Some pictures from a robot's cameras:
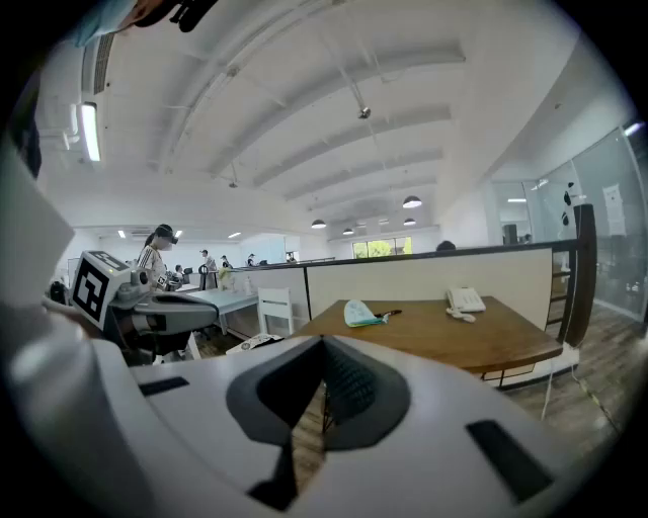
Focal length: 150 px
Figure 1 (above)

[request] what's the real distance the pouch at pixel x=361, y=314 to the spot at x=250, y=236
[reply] They're about 5.18 metres apart.
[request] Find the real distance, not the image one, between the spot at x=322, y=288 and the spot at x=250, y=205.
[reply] 4.46 metres or so.
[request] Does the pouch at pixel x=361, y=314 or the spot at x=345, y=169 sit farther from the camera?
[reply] Probably the spot at x=345, y=169.
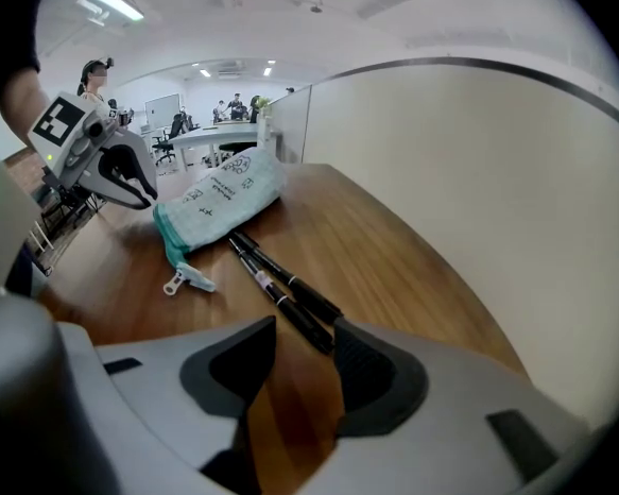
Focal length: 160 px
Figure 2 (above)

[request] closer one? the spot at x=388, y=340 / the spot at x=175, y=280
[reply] The nearer one is the spot at x=388, y=340.
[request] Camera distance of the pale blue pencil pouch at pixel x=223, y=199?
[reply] Roughly 0.18 metres from the viewpoint.
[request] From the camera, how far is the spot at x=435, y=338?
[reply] Around 0.12 metres.
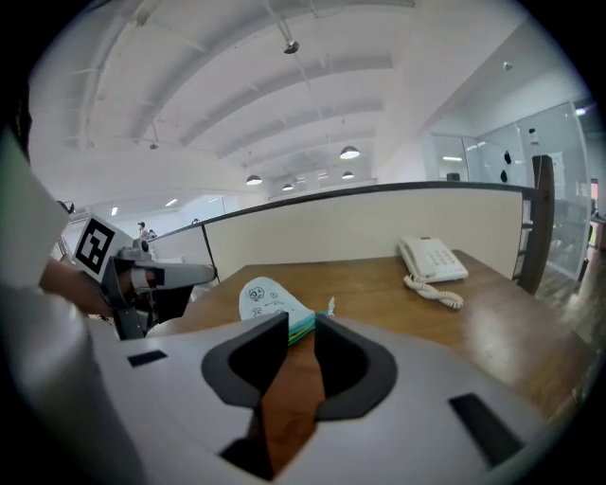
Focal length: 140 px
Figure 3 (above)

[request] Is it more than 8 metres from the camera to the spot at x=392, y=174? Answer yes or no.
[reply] No
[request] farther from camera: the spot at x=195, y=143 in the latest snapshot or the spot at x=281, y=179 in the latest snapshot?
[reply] The spot at x=281, y=179 in the latest snapshot is deeper.
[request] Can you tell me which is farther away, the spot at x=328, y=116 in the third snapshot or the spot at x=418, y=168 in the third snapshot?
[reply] The spot at x=328, y=116 in the third snapshot.
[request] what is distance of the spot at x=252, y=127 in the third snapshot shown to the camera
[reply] Estimated at 3.15 metres.
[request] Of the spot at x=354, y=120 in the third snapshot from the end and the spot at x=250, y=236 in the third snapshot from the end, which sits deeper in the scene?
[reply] That's the spot at x=250, y=236 in the third snapshot from the end.
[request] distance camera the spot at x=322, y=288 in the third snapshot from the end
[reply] Approximately 1.16 metres.
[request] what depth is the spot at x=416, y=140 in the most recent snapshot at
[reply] It's roughly 2.23 metres from the lens.
